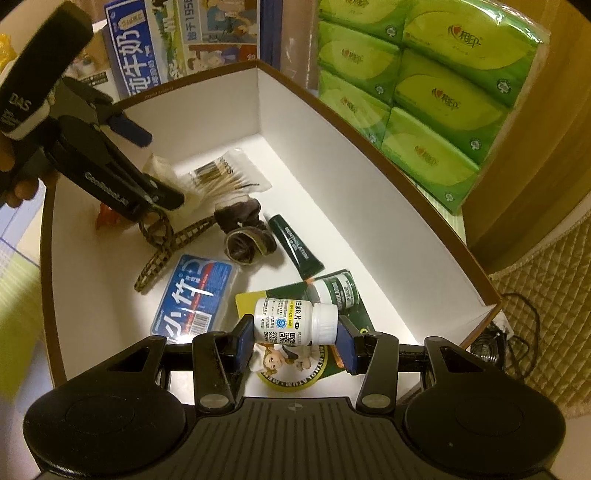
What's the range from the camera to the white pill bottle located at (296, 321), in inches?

Maybe 5.3 in.

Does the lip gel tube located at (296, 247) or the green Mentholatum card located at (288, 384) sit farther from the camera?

That's the lip gel tube.

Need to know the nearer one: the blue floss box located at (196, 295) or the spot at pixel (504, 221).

The blue floss box located at (196, 295) is nearer the lens.

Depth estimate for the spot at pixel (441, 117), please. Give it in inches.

Somewhere near 9.5 in.

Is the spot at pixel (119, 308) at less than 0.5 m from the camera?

Yes

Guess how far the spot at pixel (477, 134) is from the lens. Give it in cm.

It's roughly 21.8 cm from the lens.

